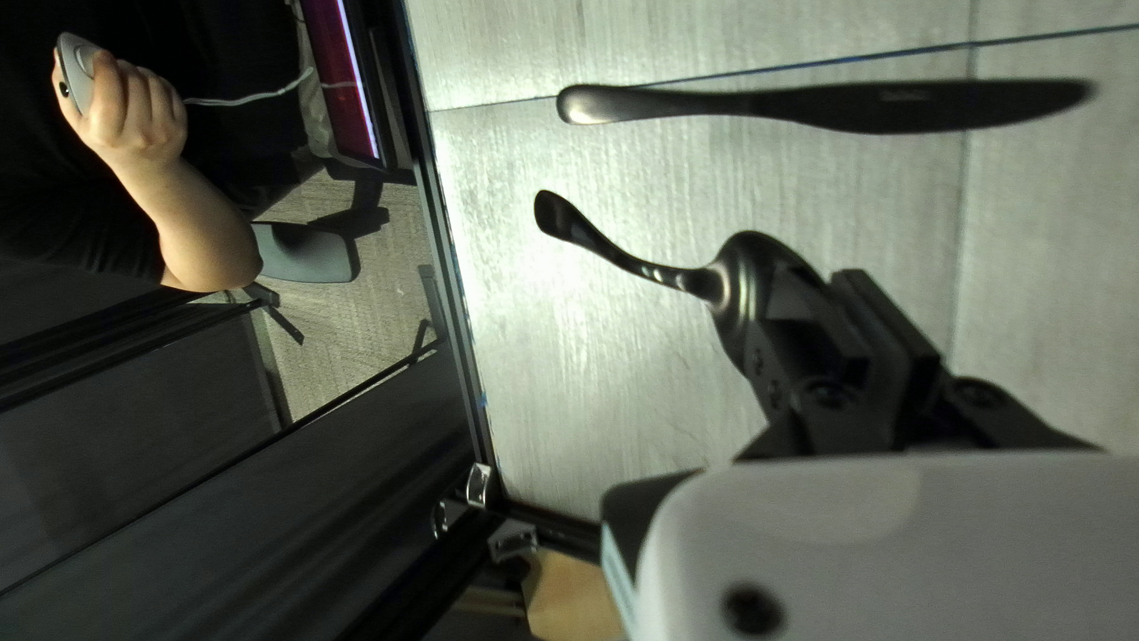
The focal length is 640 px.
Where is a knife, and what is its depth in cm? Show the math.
Pixel: (939, 105)
Endpoints: (558, 111), (1074, 105)
Apparent size = √((1074 - 558)² + (111 - 105)²) = 516 px
Real size ≈ 23.8 cm
Distance = focal length · real size / apparent size = 640 · 23.8 / 516 = 29.5 cm
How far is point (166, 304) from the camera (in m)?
2.003
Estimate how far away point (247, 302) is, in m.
2.304
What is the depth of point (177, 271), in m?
0.819
